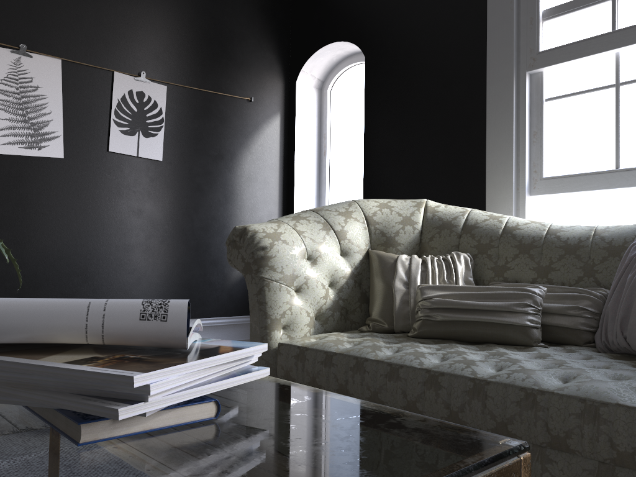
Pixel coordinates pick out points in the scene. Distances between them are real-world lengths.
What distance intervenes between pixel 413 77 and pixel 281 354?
2462 millimetres

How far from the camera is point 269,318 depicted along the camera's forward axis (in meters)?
2.43

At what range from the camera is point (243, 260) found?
100 inches

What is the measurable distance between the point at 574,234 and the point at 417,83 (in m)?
1.87

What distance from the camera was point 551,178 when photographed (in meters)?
3.13

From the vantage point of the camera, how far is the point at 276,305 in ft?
8.02

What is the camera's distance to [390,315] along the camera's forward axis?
2500 millimetres

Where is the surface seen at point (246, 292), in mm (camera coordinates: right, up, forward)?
(-598, -359, 4632)

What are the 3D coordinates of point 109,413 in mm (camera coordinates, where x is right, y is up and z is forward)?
(-196, -155, 518)

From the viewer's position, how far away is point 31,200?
3504mm

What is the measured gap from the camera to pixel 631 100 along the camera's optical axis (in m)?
2.86

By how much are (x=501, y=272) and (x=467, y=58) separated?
1710 millimetres

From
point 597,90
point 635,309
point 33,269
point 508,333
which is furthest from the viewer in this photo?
point 33,269

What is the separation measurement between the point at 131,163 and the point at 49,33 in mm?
957

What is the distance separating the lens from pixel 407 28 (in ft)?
13.1

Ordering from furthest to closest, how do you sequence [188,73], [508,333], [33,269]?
1. [188,73]
2. [33,269]
3. [508,333]

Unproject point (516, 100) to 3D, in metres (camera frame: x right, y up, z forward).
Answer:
(1.17, 0.88, 3.25)

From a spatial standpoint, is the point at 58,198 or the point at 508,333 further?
the point at 58,198

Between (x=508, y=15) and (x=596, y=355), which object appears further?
(x=508, y=15)

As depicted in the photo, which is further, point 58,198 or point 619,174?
point 58,198

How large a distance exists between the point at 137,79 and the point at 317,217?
6.71 feet

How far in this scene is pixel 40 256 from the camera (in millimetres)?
3537

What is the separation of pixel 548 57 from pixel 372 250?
4.99ft
